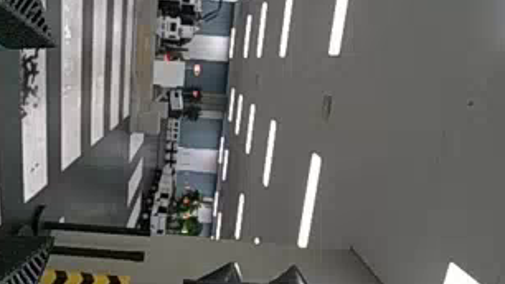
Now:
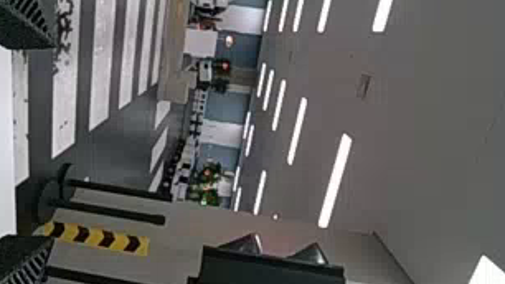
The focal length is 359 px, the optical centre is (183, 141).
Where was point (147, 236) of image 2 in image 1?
[127, 275]
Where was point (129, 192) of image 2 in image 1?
[105, 230]
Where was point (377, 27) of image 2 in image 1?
[332, 50]
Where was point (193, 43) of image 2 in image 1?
[162, 74]
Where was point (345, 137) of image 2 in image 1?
[315, 157]
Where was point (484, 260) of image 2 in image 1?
[452, 266]
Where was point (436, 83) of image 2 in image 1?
[390, 101]
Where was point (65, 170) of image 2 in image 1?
[38, 213]
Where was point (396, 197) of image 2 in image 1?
[368, 211]
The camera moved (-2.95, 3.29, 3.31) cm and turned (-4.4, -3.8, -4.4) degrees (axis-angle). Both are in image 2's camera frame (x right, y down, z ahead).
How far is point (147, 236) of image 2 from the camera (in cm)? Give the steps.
In image 1: (127, 275)
Lens distortion: small
Without the rotation = (127, 275) rotated by (4.4, 3.8, 4.4) degrees = (144, 240)
Disparity in y = 240 − 236 = 4 px, too small to triangulate
Estimated depth ≈ 266.7 cm
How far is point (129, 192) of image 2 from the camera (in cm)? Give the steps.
In image 1: (105, 230)
Lens distortion: small
Without the rotation = (105, 230) rotated by (4.4, 3.8, 4.4) degrees = (125, 195)
Disparity in x = 125 − 129 = -4 px, too small to triangulate
Estimated depth ≈ 292.1 cm
